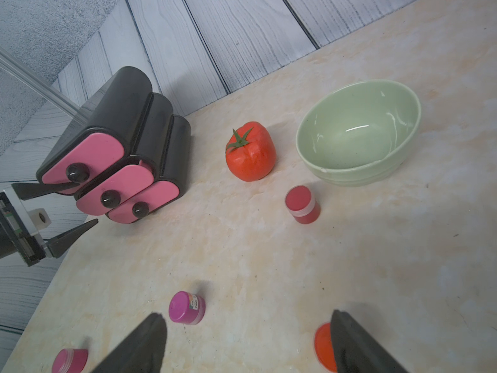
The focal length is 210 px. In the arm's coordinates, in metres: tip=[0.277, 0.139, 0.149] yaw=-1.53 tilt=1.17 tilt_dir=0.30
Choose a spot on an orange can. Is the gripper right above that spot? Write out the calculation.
Orange can: pixel (322, 348)
Where the gripper would land: (321, 336)
Gap right in the image ≈ 0.000 m
Gap up in the image ≈ -0.007 m
Image right, in the arm's axes = (cos(yaw), sin(yaw)) = (cos(-1.53), sin(-1.53)) = (0.041, -0.999)
Image up, in the arm's axes = (-sin(yaw), cos(yaw)) = (0.999, 0.041)
Move = gap right × image right + gap up × image up = 0.000 × (0.041, -0.999) + (-0.007) × (0.999, 0.041) = (-0.007, 0.000) m
Target = tip + move = (0.277, 0.139) + (-0.007, 0.000) = (0.270, 0.139) m
Length of the move = √((-0.007)² + 0.000²) = 0.007 m
Lined up (within 0.02 m)? 0.007 < 0.02, so yes
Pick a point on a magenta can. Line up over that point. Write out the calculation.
Magenta can: pixel (187, 309)
Where the gripper would land: (321, 336)
Gap right in the image ≈ -0.151 m
Gap up in the image ≈ 0.031 m
Image right, in the arm's axes = (cos(yaw), sin(yaw)) = (cos(-1.53), sin(-1.53)) = (0.041, -0.999)
Image up, in the arm's axes = (-sin(yaw), cos(yaw)) = (0.999, 0.041)
Move = gap right × image right + gap up × image up = -0.151 × (0.041, -0.999) + 0.031 × (0.999, 0.041) = (0.025, 0.152) m
Target = tip + move = (0.277, 0.139) + (0.025, 0.152) = (0.302, 0.291) m
Length of the move = √(0.025² + 0.152²) = 0.154 m
Lined up before the move (within 0.02 m)? 0.154 ≥ 0.02, so no
